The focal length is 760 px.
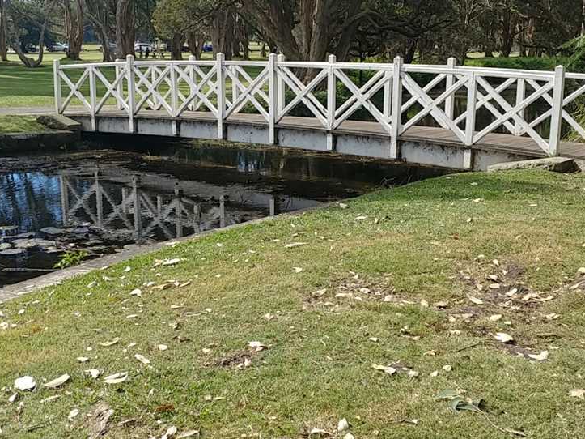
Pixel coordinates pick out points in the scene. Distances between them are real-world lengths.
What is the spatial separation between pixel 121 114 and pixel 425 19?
15.0 meters

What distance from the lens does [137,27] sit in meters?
63.4

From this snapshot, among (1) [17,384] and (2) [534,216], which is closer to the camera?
(1) [17,384]

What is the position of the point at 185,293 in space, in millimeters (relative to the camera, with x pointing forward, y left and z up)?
(6091, 856, -593)

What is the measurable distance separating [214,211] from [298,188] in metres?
2.82

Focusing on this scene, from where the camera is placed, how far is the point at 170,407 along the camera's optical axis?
13.4ft

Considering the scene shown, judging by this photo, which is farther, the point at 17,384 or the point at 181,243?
the point at 181,243

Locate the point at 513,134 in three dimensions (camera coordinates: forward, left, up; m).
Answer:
(13.90, -4.07, 1.56)

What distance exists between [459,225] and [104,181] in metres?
9.85

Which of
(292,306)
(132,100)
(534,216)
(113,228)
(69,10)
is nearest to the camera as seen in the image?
(292,306)

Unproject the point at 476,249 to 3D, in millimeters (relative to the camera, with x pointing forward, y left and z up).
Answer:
(6918, -1689, -270)

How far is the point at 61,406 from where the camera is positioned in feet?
13.7

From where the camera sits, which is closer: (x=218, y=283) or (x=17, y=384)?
(x=17, y=384)

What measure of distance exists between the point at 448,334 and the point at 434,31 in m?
26.0

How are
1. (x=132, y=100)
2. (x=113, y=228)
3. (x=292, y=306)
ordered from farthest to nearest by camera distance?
(x=132, y=100) → (x=113, y=228) → (x=292, y=306)

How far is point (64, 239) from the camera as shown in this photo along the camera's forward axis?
36.3ft

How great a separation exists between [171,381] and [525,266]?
340 centimetres

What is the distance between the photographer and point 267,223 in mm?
8700

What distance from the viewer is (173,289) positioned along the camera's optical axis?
6.25 m

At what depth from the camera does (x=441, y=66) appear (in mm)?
12559

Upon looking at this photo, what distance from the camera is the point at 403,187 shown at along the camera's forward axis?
1072 centimetres

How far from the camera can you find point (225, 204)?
1376 cm

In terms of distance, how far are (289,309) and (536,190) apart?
5123 millimetres
